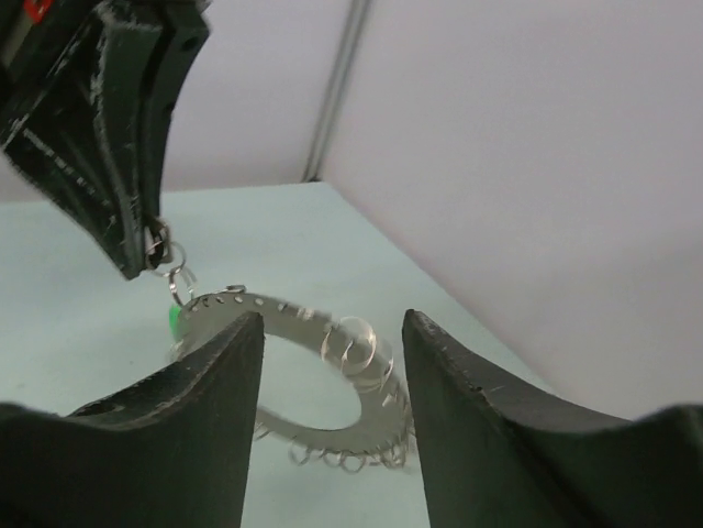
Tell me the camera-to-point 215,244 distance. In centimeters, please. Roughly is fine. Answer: 72 centimeters
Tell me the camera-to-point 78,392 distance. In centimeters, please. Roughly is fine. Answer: 46 centimeters
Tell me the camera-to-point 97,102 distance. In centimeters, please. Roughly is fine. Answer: 17 centimeters
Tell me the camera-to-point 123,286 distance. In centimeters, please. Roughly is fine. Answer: 59 centimeters
